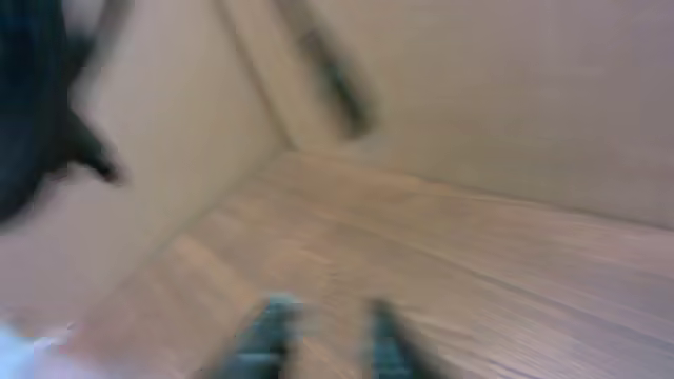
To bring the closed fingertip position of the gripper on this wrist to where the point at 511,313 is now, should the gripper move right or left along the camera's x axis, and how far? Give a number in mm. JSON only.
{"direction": "right", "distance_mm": 225}

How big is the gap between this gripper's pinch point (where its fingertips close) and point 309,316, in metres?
0.481

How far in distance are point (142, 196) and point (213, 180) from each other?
0.612ft

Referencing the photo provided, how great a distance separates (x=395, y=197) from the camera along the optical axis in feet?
2.265

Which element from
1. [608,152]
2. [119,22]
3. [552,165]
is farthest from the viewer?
[119,22]

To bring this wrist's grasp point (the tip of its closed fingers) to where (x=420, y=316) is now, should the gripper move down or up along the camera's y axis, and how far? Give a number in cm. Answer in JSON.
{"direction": "down", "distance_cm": 14.4}

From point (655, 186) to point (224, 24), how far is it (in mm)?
932

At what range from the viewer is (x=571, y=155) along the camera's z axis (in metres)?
0.467

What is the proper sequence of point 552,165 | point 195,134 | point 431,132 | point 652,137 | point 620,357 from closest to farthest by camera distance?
point 620,357 < point 652,137 < point 552,165 < point 431,132 < point 195,134

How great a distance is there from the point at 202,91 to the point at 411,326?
0.759 metres

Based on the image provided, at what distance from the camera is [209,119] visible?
0.916 m

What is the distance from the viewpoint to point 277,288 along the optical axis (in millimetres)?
616

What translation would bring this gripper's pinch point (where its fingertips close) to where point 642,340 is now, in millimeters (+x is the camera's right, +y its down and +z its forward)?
(328, 127, 265)

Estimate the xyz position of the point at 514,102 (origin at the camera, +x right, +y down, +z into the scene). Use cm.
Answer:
(25.2, -11.9, 47.4)

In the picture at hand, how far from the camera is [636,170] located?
1.388ft

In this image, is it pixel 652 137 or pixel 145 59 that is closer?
pixel 652 137

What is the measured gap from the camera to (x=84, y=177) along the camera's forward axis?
2.416 ft

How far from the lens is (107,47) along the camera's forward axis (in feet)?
2.377

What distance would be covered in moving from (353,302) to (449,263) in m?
0.160

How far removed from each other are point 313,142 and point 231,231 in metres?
0.313

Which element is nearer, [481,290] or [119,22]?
[481,290]

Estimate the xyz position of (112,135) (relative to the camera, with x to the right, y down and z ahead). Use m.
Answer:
(-0.498, -0.118, 0.761)

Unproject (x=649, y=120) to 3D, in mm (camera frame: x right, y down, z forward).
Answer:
(355, -76, 382)

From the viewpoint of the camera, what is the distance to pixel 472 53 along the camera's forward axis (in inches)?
18.53

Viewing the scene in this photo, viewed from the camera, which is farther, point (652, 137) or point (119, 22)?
point (119, 22)

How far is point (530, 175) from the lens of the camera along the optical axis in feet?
1.738

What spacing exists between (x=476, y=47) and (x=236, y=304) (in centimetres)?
57.3
